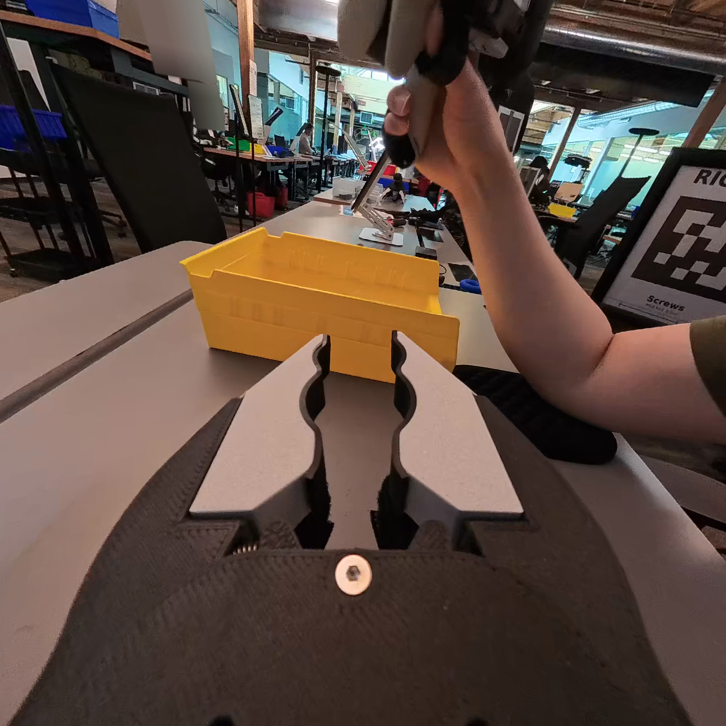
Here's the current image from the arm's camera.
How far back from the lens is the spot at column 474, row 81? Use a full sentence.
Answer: Relative to the camera, the spot at column 474, row 81 sits at a depth of 0.216 meters.
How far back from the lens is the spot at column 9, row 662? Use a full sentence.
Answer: Relative to the camera, the spot at column 9, row 662 sits at a depth of 0.139 meters.
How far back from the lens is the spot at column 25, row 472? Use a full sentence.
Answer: Relative to the camera, the spot at column 25, row 472 sits at a depth of 0.209 meters.
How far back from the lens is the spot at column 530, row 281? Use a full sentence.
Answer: Relative to the camera, the spot at column 530, row 281 sits at a depth of 0.296 meters.
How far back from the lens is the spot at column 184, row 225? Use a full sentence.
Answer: Relative to the camera, the spot at column 184, row 225 sits at a depth of 0.881 meters.
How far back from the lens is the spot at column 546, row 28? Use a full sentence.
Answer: Relative to the camera, the spot at column 546, row 28 sits at a depth of 4.118 meters.
